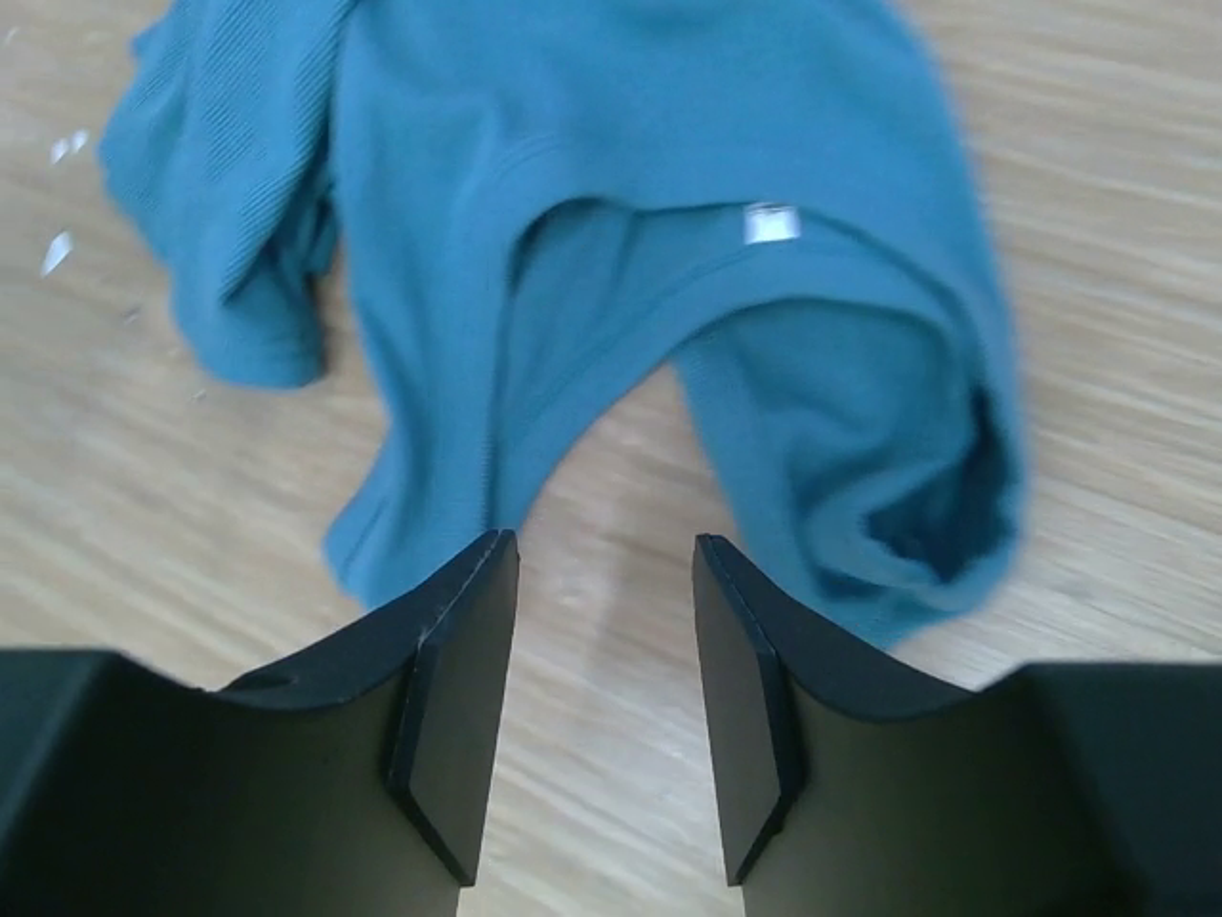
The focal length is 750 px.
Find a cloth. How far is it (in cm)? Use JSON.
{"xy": [545, 172], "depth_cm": 19.3}
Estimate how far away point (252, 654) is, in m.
0.250
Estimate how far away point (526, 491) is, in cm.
22.6
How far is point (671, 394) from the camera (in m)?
0.221
